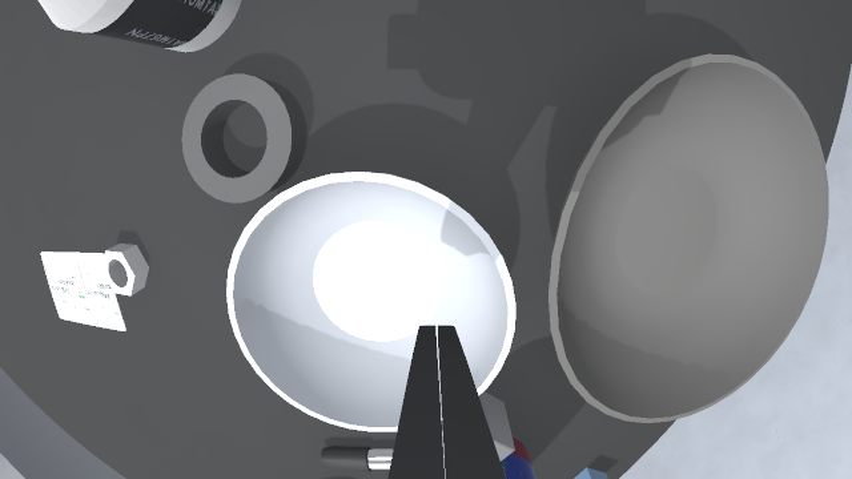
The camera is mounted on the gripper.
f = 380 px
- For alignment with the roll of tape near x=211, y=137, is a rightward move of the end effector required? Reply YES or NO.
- NO
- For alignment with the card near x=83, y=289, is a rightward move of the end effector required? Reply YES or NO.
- NO
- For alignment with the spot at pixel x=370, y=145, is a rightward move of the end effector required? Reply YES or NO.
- NO
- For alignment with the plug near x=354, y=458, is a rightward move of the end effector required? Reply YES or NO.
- NO
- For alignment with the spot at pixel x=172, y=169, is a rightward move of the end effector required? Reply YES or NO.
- NO
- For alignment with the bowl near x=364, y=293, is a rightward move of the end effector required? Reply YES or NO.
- NO
